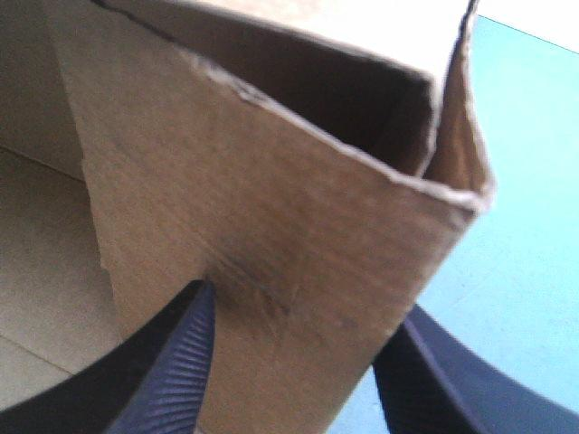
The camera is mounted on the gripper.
The difference in camera distance, the teal-green cover at x=534, y=181 minus the spot at x=491, y=315, is 7 centimetres.
From the spot at x=188, y=180 to the teal-green cover at x=534, y=181 it is 30 centimetres.
The spot at x=165, y=338 is at a depth of 9 centimetres.
